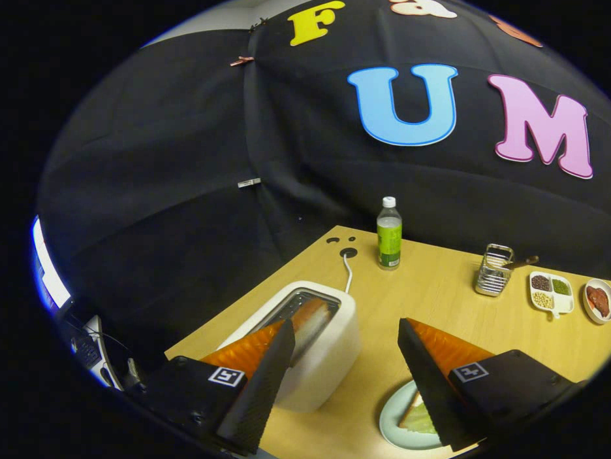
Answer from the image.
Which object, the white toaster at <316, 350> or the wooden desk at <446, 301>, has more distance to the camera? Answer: My answer is the wooden desk.
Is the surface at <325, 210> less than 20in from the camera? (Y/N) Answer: N
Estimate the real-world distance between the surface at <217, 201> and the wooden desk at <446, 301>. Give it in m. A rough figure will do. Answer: Around 0.84m, point to point.
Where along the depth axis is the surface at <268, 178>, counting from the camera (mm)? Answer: Maybe 896mm.
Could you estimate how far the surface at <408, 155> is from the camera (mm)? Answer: It's roughly 556mm from the lens.
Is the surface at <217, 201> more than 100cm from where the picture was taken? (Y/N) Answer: N
